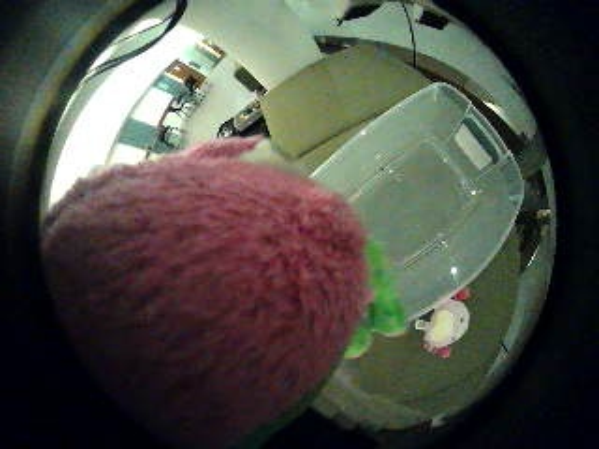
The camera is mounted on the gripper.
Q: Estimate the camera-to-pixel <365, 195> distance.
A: about 0.364 metres
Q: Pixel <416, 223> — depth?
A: about 0.293 metres
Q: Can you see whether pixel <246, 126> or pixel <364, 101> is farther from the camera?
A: pixel <246, 126>
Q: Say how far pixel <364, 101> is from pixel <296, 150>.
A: about 0.318 metres
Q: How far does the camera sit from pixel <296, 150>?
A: about 0.505 metres
